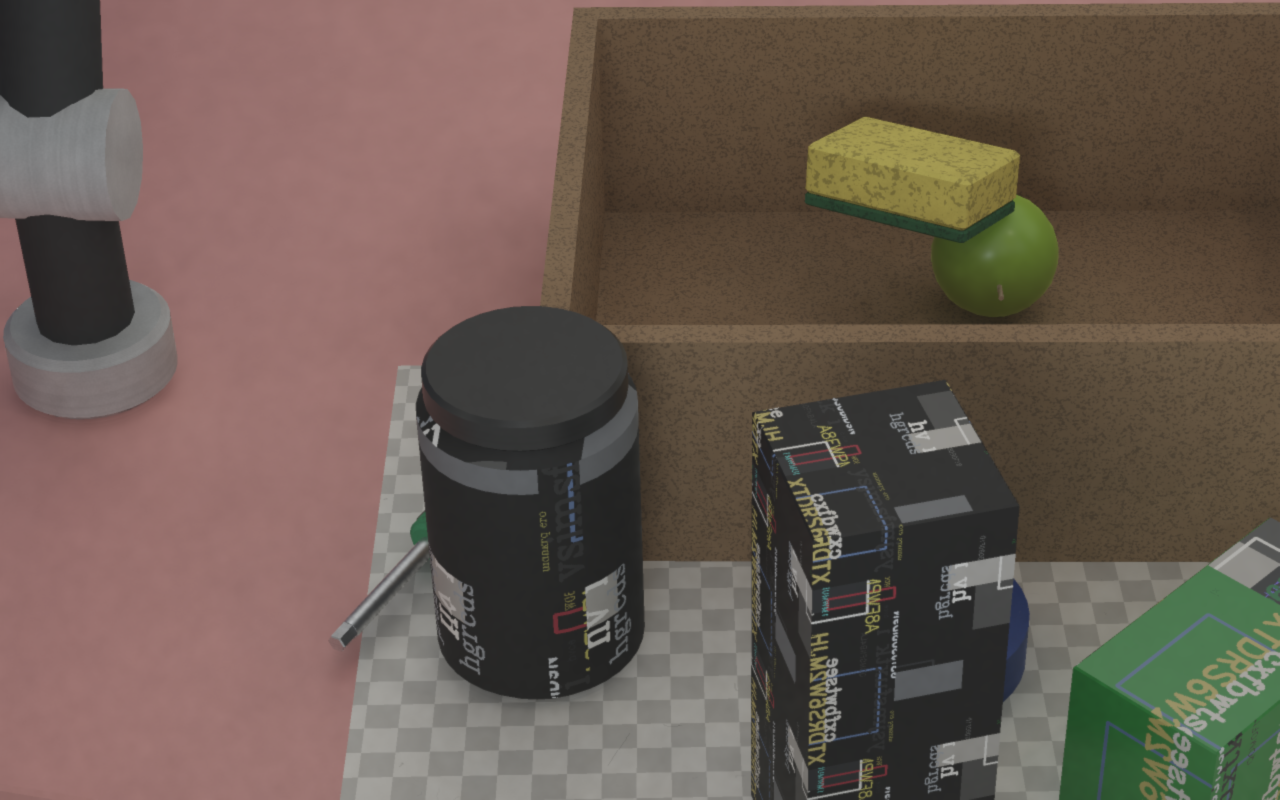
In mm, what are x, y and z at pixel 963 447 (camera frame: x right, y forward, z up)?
(112, 863, -16)

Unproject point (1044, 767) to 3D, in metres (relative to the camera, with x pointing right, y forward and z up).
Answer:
(0.164, 1.007, -0.149)

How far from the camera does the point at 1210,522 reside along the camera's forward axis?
1.09 meters

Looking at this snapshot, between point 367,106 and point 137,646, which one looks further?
point 367,106

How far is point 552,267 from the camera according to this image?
1092mm

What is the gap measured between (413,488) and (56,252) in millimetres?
202

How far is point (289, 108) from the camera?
1.45 meters

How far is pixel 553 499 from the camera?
97.6 centimetres

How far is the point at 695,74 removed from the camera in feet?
4.25

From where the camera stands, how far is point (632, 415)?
991 millimetres

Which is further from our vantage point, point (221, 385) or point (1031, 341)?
point (221, 385)

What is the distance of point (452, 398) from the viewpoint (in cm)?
97.1

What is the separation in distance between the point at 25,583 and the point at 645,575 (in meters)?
0.28

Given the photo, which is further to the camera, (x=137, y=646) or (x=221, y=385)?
(x=221, y=385)

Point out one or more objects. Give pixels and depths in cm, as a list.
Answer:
- jar (532, 501): 97.5 cm

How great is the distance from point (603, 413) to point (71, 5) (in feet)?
1.13

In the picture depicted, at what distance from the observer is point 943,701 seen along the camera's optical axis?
884 millimetres

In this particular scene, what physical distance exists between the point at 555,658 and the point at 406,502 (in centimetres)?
16.0
